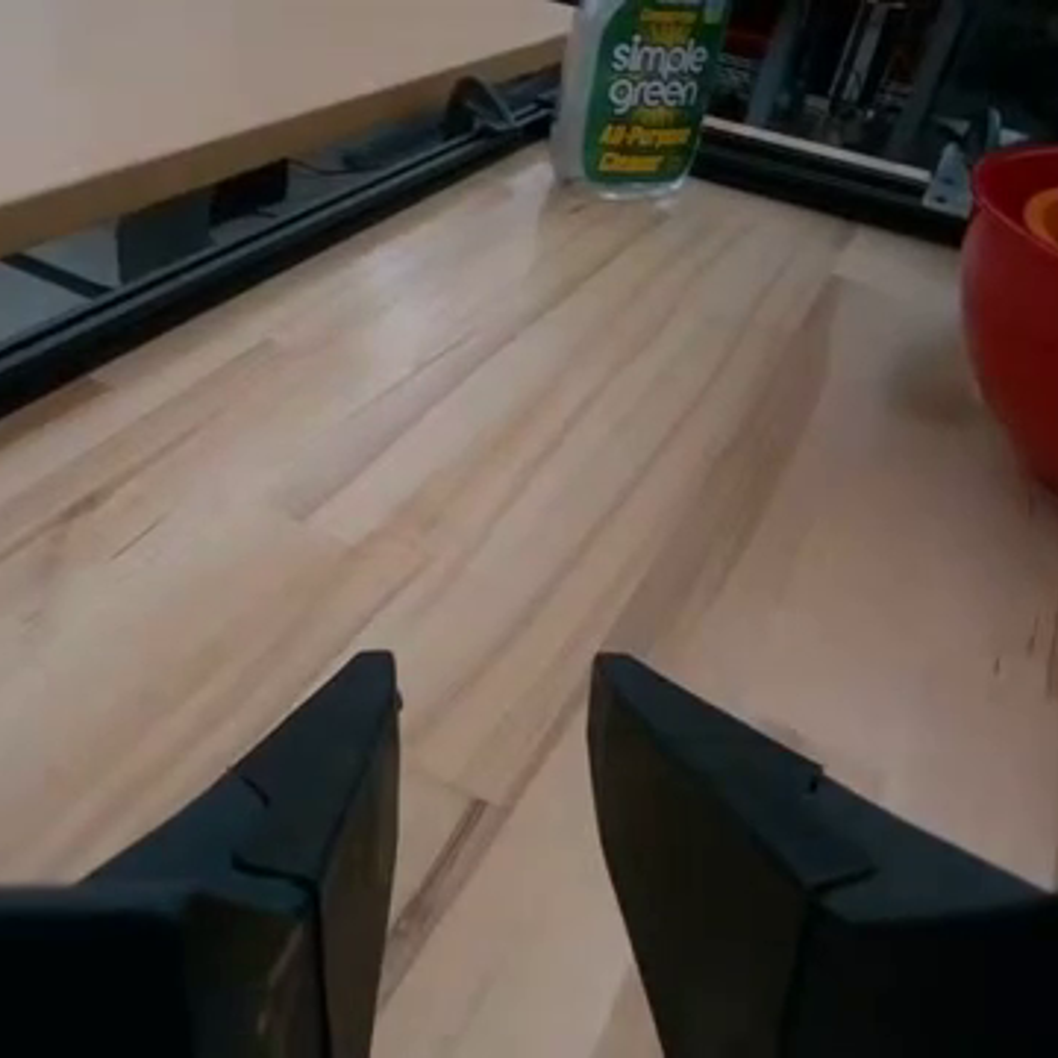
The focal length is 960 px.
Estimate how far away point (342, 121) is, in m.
0.65
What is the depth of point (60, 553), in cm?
32.7
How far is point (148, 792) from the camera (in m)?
0.26
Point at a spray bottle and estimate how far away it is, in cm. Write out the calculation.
Position in the image: (645, 42)
Edge pixels: (564, 81), (706, 105)
Apparent size = √((706 − 564)² + (105 − 81)²) = 144 px
Physical size ≈ 9.8 cm
Distance from the camera = focal length × physical size / apparent size = 960 × 9.8 / 144 = 65.3 cm
